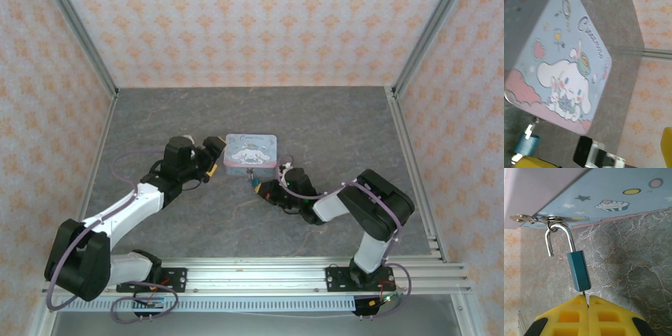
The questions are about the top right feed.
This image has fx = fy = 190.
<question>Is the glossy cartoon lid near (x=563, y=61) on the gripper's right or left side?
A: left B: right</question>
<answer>A</answer>
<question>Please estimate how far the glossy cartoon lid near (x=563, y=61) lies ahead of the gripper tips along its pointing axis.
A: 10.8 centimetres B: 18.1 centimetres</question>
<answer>A</answer>
